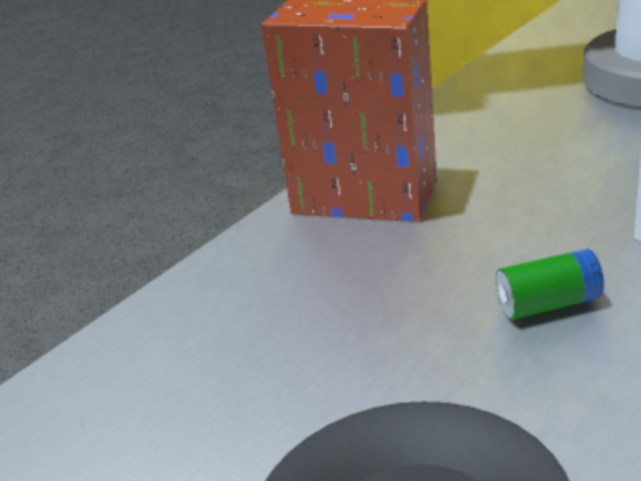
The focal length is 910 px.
### At what distance from the camera does the box near (354,105) appear? No need to be exact.
Looks like 64 cm.

### How far are the battery near (550,283) and the box near (354,105) from each other? No need to be exact.
19 cm

### Checking: how far is the battery near (550,283) from my camera right now? No need to be exact.
Approximately 55 cm.

### What depth does the camera see the spot at (479,426) at? No need to be exact.
Maybe 47 cm.

### How far is the spot at (327,77) located from the spot at (313,31)? No need to be exact.
Best guess: 3 cm.

